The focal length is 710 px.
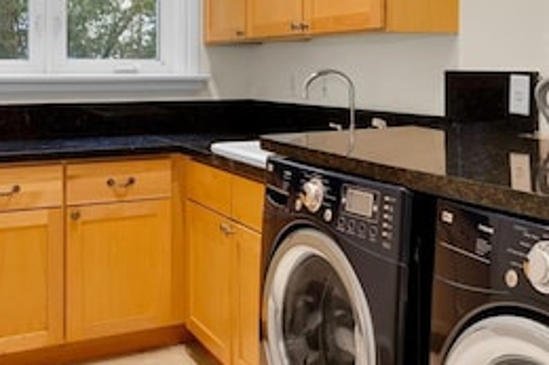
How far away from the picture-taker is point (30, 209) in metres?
2.72

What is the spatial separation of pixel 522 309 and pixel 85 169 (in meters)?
1.97

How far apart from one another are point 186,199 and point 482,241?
1.84 metres

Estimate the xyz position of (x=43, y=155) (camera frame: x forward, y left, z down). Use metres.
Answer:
(2.69, 0.87, -0.11)

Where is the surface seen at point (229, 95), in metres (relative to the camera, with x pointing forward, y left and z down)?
(3.64, 0.23, -0.45)

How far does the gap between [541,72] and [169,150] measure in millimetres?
1496

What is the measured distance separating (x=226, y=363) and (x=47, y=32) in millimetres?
1697

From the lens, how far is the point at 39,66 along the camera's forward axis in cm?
325

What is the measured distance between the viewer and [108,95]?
3.35 meters

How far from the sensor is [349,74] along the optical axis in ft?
9.44

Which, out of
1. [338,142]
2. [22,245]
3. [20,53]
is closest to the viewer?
[338,142]

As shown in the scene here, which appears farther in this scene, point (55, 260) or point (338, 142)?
point (55, 260)

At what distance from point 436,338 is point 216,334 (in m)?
1.46

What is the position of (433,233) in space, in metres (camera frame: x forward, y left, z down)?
(1.44, -0.32, 0.10)

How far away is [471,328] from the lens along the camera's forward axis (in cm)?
128

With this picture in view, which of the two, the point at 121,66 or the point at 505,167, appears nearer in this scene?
the point at 505,167

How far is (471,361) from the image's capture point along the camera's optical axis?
50.5 inches

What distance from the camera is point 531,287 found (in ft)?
3.79

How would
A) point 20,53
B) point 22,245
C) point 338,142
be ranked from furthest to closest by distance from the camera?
point 20,53 → point 22,245 → point 338,142

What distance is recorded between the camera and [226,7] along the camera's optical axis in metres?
3.21

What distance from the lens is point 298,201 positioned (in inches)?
70.9

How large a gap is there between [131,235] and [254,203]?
2.46ft

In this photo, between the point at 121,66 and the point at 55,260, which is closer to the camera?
the point at 55,260
